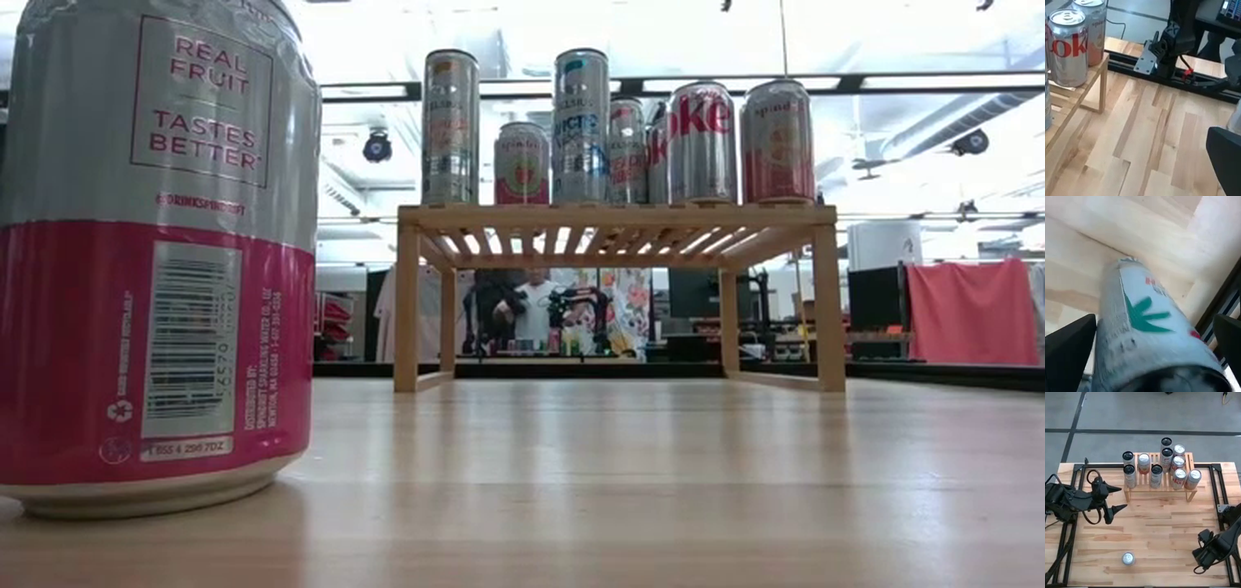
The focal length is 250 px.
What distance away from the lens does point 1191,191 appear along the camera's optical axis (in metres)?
0.519

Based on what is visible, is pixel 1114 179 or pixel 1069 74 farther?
pixel 1114 179

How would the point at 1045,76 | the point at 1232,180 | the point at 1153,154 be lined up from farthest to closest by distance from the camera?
1. the point at 1153,154
2. the point at 1045,76
3. the point at 1232,180

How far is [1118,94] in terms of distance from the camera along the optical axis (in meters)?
0.689

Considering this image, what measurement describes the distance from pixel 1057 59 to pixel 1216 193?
39.7cm

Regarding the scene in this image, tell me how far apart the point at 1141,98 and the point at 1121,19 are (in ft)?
7.520

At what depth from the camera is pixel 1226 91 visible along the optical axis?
2.433 ft

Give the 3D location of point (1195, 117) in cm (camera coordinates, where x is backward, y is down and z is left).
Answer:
(-67.2, 4.9, -13.0)

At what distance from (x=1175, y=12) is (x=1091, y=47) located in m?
0.272

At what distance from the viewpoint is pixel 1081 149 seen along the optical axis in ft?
1.780

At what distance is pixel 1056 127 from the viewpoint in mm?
367

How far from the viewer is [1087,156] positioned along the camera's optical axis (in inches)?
20.96

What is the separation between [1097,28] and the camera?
1.412ft

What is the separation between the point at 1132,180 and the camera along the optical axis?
1.681ft

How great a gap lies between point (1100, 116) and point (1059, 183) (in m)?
0.194

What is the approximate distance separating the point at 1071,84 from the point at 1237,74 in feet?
0.929

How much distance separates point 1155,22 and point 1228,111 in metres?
2.305

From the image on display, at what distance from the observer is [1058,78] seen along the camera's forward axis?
0.414 metres

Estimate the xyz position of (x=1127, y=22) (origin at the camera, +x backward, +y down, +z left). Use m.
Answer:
(-2.758, -0.820, 0.180)

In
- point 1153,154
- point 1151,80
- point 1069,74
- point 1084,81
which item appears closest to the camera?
point 1069,74

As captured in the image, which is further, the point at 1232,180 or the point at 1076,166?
the point at 1076,166

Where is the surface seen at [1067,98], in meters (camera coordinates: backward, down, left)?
(-0.417, 0.000, 0.128)

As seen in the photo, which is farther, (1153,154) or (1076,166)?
(1153,154)
